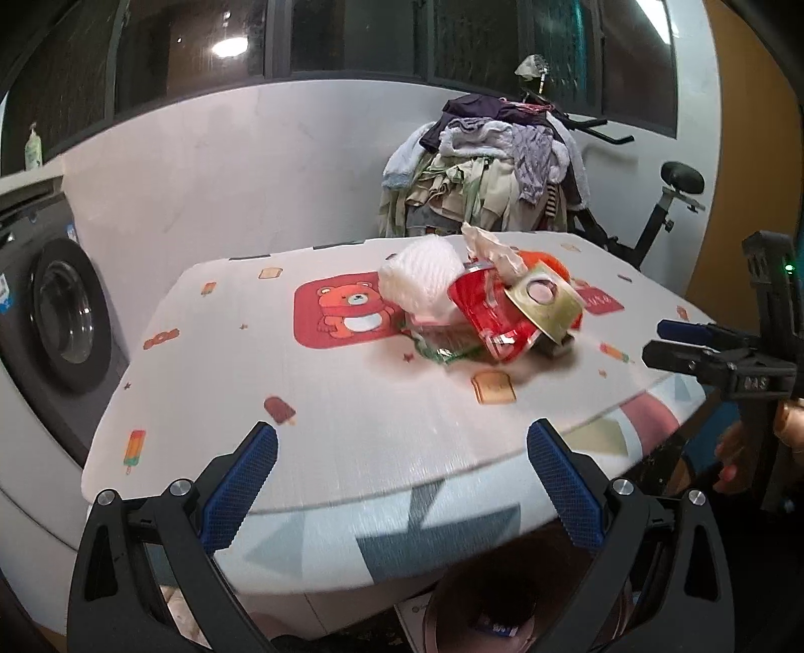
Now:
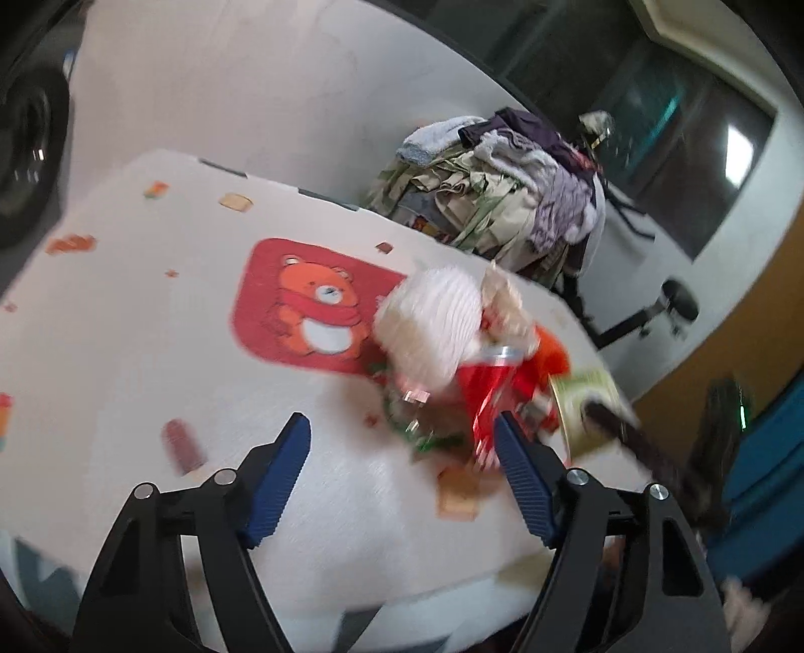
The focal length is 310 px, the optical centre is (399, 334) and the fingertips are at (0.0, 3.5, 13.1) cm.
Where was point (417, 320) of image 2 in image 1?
[396, 272]
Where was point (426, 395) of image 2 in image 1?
[427, 317]
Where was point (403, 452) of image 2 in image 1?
[439, 370]
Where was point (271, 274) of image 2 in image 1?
[312, 303]
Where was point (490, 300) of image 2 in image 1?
[475, 249]
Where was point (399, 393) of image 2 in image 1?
[418, 331]
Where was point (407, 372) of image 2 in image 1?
[407, 307]
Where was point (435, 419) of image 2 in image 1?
[455, 341]
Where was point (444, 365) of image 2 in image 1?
[429, 293]
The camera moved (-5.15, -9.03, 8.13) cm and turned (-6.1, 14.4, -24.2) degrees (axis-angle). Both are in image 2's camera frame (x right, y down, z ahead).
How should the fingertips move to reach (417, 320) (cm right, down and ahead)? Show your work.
Same point in image 1: (396, 272)
Lens distortion: small
With the camera's turn undone = (396, 272) rotated by (6.1, -14.4, 24.2) degrees = (352, 223)
Parallax in y = 223 - 320 = -97 px
Pixels from centre = 223 - 334 = -111 px
Depth = (focal length * move down - pixels from centre * move ahead) / parallax = (310 * (-9.03) - (-111) * 8.13) / (-97) = (-2799.3 - (-902.43)) / (-97) = -1896.87 / (-97) = 19.6 cm
Right of the camera = (x - centre x) * depth / focal length = (417 - 399) * 19.6 / 310 = 1.1 cm
Down from the camera = (y - centre y) * depth / focal length = (320 - 334) * 19.6 / 310 = -0.9 cm
From the fingertips = (right, down, depth) - fingertips = (1.1, -0.9, 19.6) - (0.0, 3.5, 13.1) = (1.1, -4.4, 6.5) cm
If I closed now, would that point be between the fingertips? no
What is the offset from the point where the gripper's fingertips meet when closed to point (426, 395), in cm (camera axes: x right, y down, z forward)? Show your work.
Same point in image 1: (427, 317)
Lens distortion: small
With the camera's turn undone = (427, 317) rotated by (6.1, -14.4, 24.2) degrees = (362, 281)
Parallax in y = 281 - 395 = -114 px
Pixels from centre = 281 - 334 = -53 px
Depth = (focal length * move down - pixels from centre * move ahead) / parallax = (310 * (-9.03) - (-53) * 8.13) / (-114) = (-2799.3 - (-430.89)) / (-114) = -2368.41 / (-114) = 20.8 cm
Right of the camera = (x - centre x) * depth / focal length = (426 - 399) * 20.8 / 310 = 1.8 cm
Down from the camera = (y - centre y) * depth / focal length = (395 - 334) * 20.8 / 310 = 4.1 cm
From the fingertips = (right, down, depth) - fingertips = (1.8, 4.1, 20.8) - (0.0, 3.5, 13.1) = (1.8, 0.6, 7.7) cm
If I closed now, would that point be between the fingertips? no
